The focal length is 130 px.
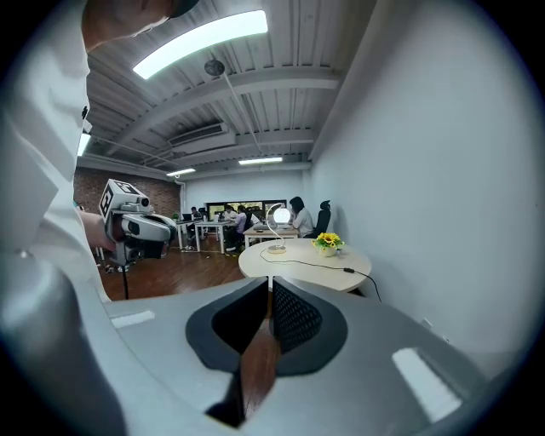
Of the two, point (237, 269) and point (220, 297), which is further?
point (237, 269)

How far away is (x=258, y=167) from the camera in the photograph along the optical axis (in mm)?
3998

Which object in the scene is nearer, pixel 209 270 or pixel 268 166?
pixel 209 270

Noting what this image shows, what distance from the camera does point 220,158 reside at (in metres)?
3.810

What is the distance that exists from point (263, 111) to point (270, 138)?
0.696 metres

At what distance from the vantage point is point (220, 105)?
5.724 feet

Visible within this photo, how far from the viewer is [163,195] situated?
382.3cm

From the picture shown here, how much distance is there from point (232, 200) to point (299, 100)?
360.3 cm

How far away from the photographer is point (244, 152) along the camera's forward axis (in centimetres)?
350.9

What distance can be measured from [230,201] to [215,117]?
2816mm

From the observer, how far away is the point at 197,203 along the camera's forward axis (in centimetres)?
451.0

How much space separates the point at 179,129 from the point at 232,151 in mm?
1547

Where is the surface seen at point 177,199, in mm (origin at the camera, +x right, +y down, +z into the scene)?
(-3769, -520, 4464)

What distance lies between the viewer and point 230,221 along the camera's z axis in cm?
312.6

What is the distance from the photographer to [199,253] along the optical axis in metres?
2.769

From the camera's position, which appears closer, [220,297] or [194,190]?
[220,297]

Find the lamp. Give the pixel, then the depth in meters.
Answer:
[279, 215], 0.984 meters

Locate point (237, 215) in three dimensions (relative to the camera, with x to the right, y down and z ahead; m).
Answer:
(-0.821, 0.078, 3.018)
